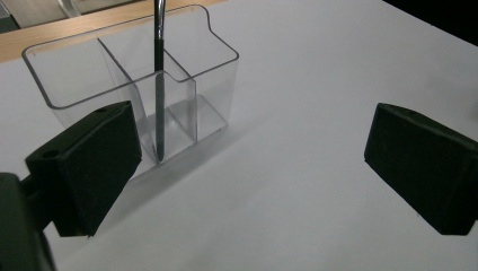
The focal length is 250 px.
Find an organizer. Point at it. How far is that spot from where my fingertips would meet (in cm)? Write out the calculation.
Where the fingertips would meet: pixel (249, 124), depth ≈ 10.8 cm
Organizer: pixel (91, 68), depth ≈ 17.8 cm
Forward = object depth − fingertip depth = 17.8 − 10.8 = 7.0 cm
Right of the fingertips ≈ -11.3 cm
Down from the fingertips ≈ -4.5 cm
Distance = √(forward² + right² + down²) = √(7.0² + (-11.3)² + (-4.5)²) = 14.0 cm
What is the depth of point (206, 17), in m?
0.200
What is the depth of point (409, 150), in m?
0.074
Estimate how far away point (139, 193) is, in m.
0.206
